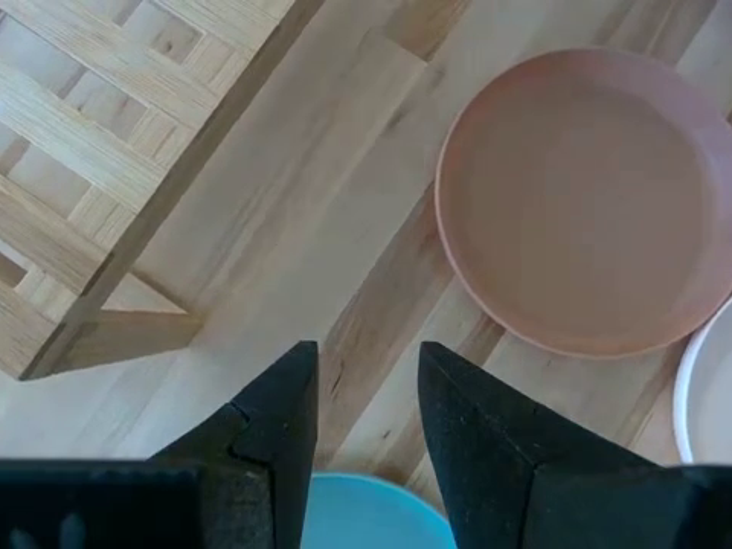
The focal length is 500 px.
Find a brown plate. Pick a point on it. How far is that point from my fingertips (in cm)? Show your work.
Where the fingertips would meet: pixel (375, 365), depth ~ 11.0 cm
Brown plate: pixel (595, 192), depth ~ 31.0 cm
Ahead = object depth - fingertip depth = 31.0 - 11.0 = 20.0 cm
Right of the fingertips ~ 15.8 cm
Down from the fingertips ~ -7.3 cm
Straight-line distance = sqrt(ahead**2 + right**2 + down**2) = sqrt(20.0**2 + 15.8**2 + (-7.3)**2) = 26.5 cm
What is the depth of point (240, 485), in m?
0.042
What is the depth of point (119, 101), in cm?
31.4
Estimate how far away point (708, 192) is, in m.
0.311
